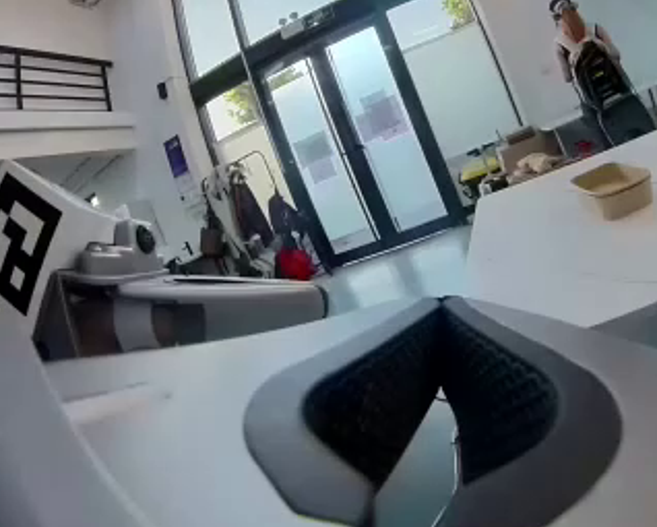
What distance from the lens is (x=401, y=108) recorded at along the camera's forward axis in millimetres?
2863

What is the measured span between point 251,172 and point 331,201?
3.160 feet

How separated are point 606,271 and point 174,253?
15.035 feet

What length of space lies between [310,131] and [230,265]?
74.56 inches

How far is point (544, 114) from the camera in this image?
2.102 meters

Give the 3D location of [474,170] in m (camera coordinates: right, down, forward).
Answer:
(1.317, -0.814, 2.586)

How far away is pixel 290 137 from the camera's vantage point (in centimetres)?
349.1

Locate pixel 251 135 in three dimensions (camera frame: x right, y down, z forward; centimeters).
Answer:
(-100.7, -147.0, 373.8)

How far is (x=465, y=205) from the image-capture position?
9.756ft

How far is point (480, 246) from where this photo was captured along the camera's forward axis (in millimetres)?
585

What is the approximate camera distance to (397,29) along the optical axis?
2.570 metres

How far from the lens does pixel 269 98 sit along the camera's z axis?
342.2 cm

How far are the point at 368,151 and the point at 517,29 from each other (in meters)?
1.987

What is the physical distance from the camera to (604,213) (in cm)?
37.8

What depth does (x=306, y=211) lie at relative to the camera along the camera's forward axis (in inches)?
145.40

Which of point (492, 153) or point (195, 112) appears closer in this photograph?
point (492, 153)

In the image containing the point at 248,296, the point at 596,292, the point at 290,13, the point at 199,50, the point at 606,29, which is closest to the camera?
the point at 248,296

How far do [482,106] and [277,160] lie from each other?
7.774 ft

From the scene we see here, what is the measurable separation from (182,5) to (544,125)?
16.086 ft

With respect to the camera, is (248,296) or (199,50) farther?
(199,50)

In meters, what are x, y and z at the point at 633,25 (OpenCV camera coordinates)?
(2.711, -2.035, 1.348)

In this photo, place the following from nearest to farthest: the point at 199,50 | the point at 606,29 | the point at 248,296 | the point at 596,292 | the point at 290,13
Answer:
the point at 248,296 < the point at 596,292 < the point at 606,29 < the point at 290,13 < the point at 199,50

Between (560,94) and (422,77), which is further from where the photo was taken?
(422,77)
